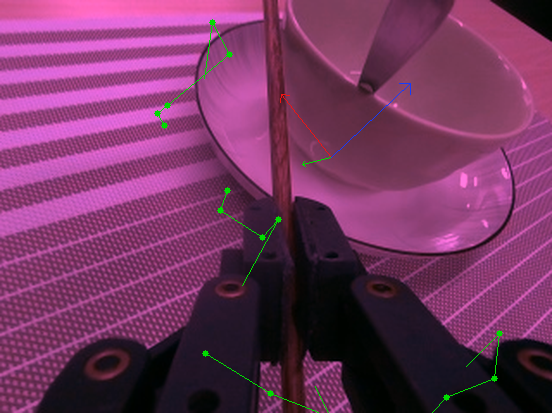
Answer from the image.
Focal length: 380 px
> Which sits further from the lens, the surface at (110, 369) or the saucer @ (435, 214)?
The saucer @ (435, 214) is further.
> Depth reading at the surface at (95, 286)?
13.7 centimeters, roughly.
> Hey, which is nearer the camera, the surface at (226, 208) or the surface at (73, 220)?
That's the surface at (73, 220).
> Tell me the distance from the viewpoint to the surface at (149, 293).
14.2 centimeters from the camera.
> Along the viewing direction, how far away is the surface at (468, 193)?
Close to 21.7 centimeters.
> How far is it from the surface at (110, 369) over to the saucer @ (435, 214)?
Close to 19.1 centimeters.
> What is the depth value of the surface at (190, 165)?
18.7 centimeters or so.
